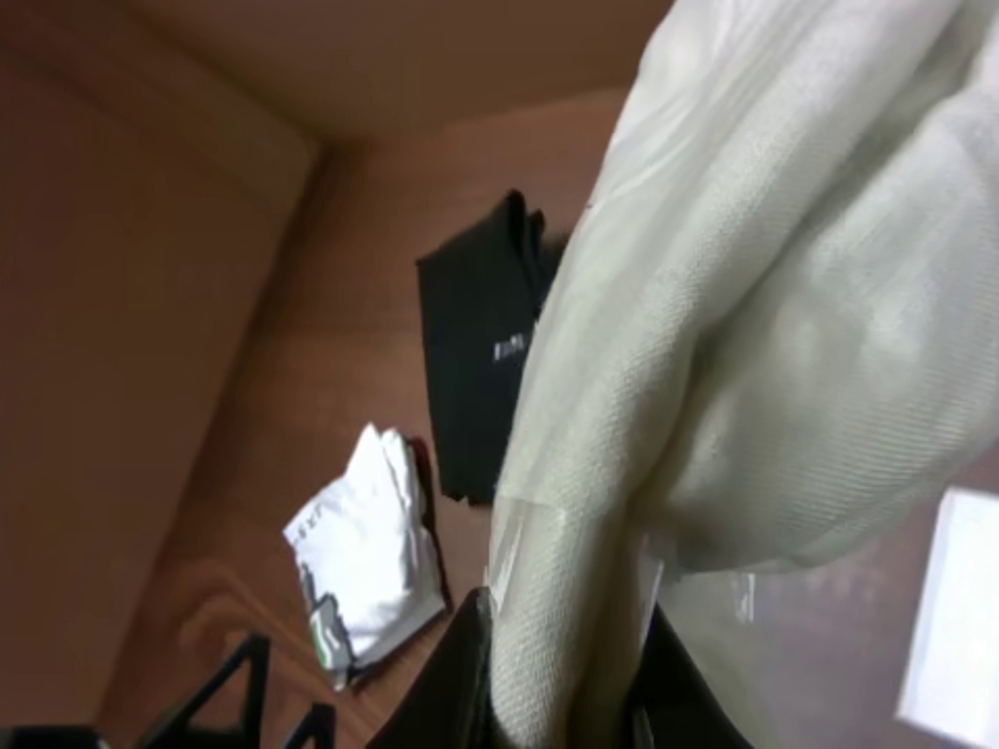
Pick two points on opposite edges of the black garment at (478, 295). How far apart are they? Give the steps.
Real size ≈ 22.3 cm
Edges: (435, 450), (506, 196)
Apparent size = √((506 - 435)² + (450 - 196)²) = 264 px
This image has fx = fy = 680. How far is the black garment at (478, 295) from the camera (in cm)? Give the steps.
Depth = focal length · real size / apparent size = 680 · 22.3 / 264 = 57.4 cm
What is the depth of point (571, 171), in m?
0.627
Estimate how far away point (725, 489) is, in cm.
8.1
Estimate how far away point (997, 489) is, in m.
0.359
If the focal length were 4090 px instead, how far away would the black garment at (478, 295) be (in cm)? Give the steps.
Depth = focal length · real size / apparent size = 4090 · 22.3 / 264 = 345.5 cm
